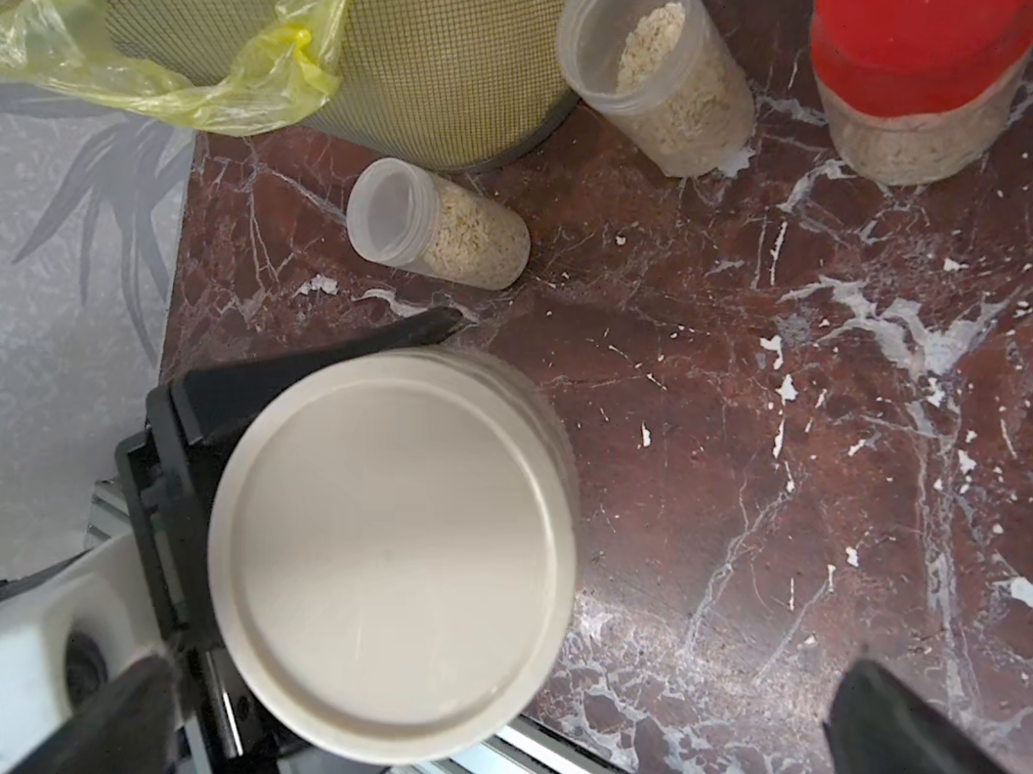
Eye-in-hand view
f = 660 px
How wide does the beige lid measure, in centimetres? 7.8 cm
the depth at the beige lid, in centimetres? 14.1 cm
